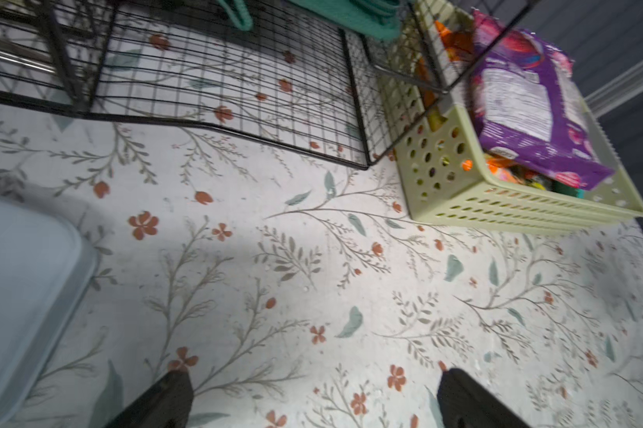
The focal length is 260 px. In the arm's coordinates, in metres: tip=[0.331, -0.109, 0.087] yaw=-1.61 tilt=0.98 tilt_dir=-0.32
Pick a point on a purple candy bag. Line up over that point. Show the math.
Purple candy bag: pixel (528, 115)
Going straight down, the gripper lands at: (263, 377)
Offset right in the picture ≈ 0.190 m
Offset up in the picture ≈ 0.184 m
Picture right, in the arm's axes = (cos(yaw), sin(yaw)) = (cos(-1.61), sin(-1.61)) = (-0.039, -0.999)
Picture up, in the arm's axes = (-sin(yaw), cos(yaw)) = (0.999, -0.039)
Move = offset right * picture right + offset up * picture up = 0.190 * (-0.039, -0.999) + 0.184 * (0.999, -0.039) = (0.176, -0.197) m
New position = tip + move = (0.331, -0.109) + (0.176, -0.197) = (0.507, -0.306) m
Length of the move = sqrt(0.176^2 + (-0.197)^2) = 0.264 m
Already lined up (within 0.02 m)? 0.264 >= 0.02, so no
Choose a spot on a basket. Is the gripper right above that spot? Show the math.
Basket: pixel (453, 190)
Going straight down, the gripper lands at: (263, 377)
Offset right in the picture ≈ 0.133 m
Offset up in the picture ≈ 0.125 m
Picture right, in the arm's axes = (cos(yaw), sin(yaw)) = (cos(-1.61), sin(-1.61)) = (-0.039, -0.999)
Picture up, in the arm's axes = (-sin(yaw), cos(yaw)) = (0.999, -0.039)
Move = offset right * picture right + offset up * picture up = 0.133 * (-0.039, -0.999) + 0.125 * (0.999, -0.039) = (0.120, -0.138) m
New position = tip + move = (0.331, -0.109) + (0.120, -0.138) = (0.451, -0.247) m
Length of the move = sqrt(0.120^2 + (-0.138)^2) = 0.183 m
Lined up (within 0.02 m)? 0.183 >= 0.02, so no
